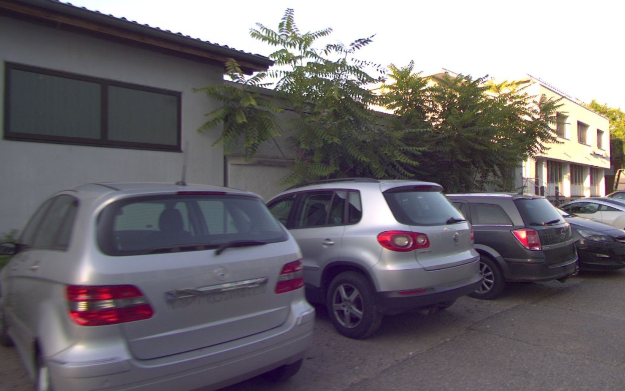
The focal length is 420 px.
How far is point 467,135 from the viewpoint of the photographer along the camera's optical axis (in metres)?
10.5

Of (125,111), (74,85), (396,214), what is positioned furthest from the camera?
(125,111)

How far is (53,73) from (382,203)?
5.08 metres

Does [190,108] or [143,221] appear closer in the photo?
[143,221]

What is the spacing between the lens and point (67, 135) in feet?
20.2

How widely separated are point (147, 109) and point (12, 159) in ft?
6.60

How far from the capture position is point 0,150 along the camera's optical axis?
221 inches

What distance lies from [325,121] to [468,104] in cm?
498

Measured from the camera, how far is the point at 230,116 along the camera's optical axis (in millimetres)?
7549

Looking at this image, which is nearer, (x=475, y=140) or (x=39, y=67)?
(x=39, y=67)

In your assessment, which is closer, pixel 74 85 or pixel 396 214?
pixel 396 214

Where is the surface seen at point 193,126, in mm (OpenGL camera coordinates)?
(-2113, 1187, -7455)

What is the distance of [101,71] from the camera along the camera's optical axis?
644 cm

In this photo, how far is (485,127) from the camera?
10968 mm

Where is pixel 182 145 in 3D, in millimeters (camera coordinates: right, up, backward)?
(-2257, 836, -7323)

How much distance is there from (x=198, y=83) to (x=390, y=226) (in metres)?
4.93

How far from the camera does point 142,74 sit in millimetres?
6873

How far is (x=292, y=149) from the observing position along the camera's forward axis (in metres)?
9.21

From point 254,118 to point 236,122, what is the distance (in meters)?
0.51

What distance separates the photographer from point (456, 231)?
4.47 metres

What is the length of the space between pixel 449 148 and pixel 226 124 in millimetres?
5265

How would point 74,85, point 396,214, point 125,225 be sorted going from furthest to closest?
1. point 74,85
2. point 396,214
3. point 125,225

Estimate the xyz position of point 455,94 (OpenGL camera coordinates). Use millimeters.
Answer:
(3925, 2667, -11335)
